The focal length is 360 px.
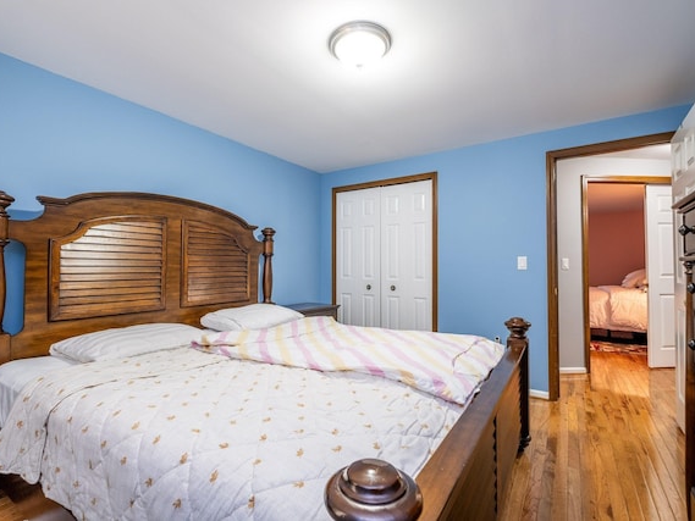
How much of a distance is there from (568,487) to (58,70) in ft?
12.2

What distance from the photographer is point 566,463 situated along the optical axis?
6.98 ft

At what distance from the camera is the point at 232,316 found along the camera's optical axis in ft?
8.50

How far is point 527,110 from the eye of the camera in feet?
9.04

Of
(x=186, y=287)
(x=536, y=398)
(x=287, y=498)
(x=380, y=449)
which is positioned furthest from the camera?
(x=536, y=398)

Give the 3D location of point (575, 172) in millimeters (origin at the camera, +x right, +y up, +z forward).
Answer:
(2472, 955, 3970)

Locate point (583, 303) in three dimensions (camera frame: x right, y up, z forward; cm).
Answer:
(255, -46, 396)

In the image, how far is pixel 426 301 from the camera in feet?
12.4

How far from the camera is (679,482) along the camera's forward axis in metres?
1.94

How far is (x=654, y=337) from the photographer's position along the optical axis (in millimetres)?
4068

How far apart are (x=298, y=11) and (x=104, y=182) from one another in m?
1.68

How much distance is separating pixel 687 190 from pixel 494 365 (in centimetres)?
171

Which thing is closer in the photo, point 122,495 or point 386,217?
point 122,495

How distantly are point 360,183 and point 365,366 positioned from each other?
2.99 m

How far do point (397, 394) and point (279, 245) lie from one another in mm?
2697

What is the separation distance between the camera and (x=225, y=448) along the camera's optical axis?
36.8 inches

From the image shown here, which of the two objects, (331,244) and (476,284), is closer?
(476,284)

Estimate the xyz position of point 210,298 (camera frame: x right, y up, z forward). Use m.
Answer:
(-1.12, -0.31, 2.88)

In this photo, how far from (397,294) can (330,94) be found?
2249 millimetres

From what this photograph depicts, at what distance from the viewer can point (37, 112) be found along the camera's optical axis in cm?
204

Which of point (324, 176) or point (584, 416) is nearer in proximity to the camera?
point (584, 416)

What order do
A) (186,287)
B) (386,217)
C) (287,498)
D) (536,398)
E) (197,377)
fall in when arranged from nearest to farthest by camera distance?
(287,498) → (197,377) → (186,287) → (536,398) → (386,217)

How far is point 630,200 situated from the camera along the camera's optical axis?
635 centimetres
